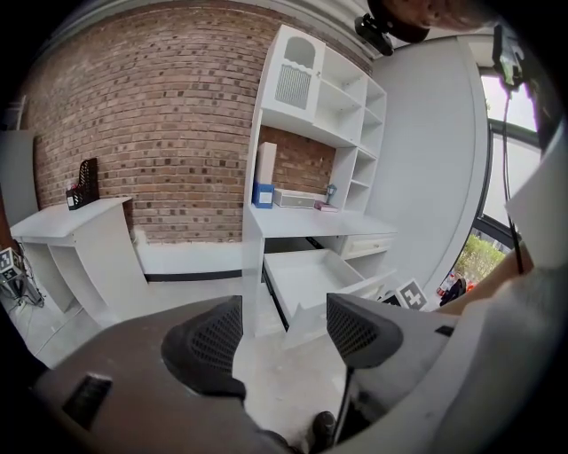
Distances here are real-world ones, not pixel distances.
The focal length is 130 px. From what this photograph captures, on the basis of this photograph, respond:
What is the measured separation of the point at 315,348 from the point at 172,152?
63.08 inches

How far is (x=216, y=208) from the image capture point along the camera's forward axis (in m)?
0.94

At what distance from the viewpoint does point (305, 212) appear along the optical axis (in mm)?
774

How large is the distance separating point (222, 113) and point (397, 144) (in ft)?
4.51

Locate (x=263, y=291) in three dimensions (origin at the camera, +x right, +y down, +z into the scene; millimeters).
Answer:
(-91, 274, 528)

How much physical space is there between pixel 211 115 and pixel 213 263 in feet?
3.72

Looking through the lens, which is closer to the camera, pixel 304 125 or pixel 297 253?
pixel 297 253

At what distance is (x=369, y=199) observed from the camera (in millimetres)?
1098

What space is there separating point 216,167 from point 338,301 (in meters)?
1.01

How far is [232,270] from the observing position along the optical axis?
1.14m

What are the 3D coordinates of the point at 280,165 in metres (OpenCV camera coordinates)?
(-0.037, -0.481, 0.993)

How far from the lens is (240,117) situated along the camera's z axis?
0.74 m

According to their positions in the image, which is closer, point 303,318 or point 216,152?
point 303,318

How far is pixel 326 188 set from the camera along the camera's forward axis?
124.8 centimetres

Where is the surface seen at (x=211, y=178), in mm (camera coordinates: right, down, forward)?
(-511, -336, 839)

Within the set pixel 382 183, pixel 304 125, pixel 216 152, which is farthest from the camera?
pixel 382 183

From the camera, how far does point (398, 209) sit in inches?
34.54

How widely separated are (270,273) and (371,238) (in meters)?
0.59

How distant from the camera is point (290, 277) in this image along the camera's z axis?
1.693ft

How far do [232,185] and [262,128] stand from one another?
472 mm

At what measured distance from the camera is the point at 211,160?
2.606 feet

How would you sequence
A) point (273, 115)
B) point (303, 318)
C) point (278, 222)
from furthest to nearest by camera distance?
point (273, 115)
point (278, 222)
point (303, 318)
